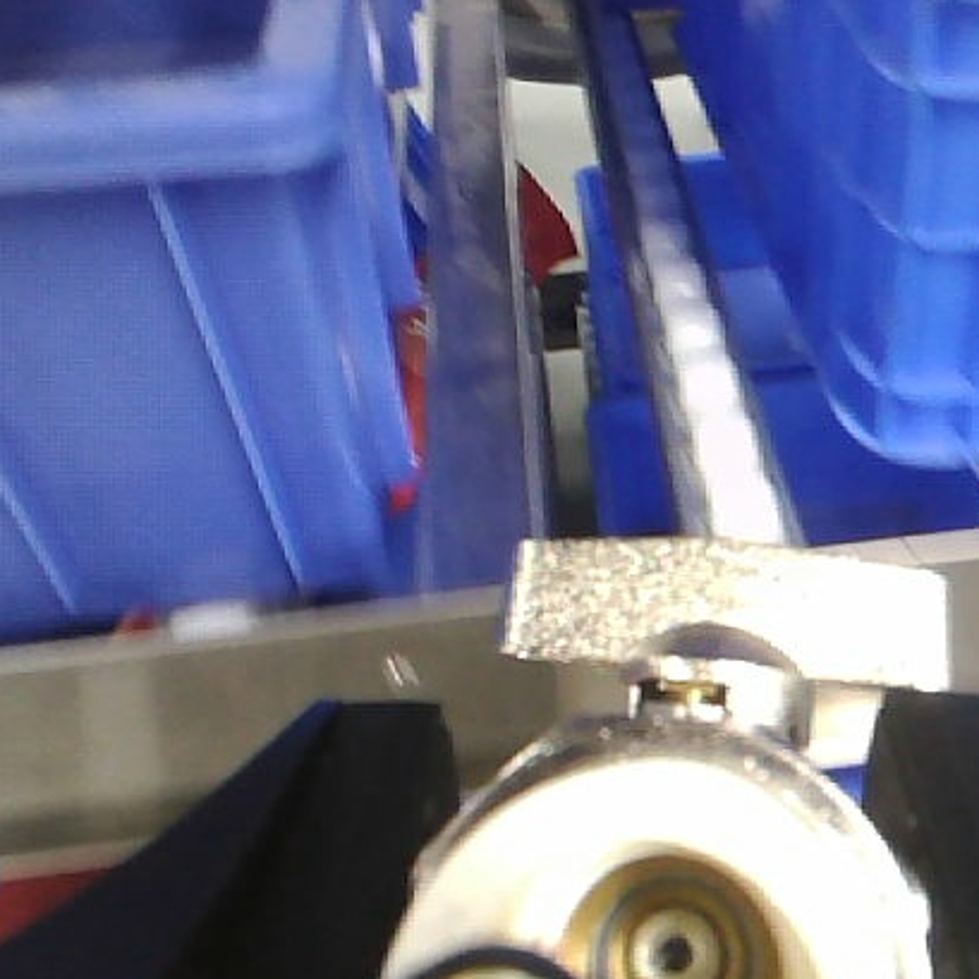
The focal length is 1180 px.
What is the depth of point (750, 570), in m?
0.188
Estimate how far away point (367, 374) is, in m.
0.350
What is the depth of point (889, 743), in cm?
10.5
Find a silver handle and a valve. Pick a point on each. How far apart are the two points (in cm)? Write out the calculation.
Silver handle: at (728, 609), depth ≈ 18.5 cm
Valve: at (621, 848), depth ≈ 9.8 cm
Offset across the image ≈ 1.7 cm
Depth offset = 18.5 − 9.8 = 8.7 cm
Distance = √(offset across the image² + depth offset²) = √(1.7² + 8.7²) = 8.9 cm
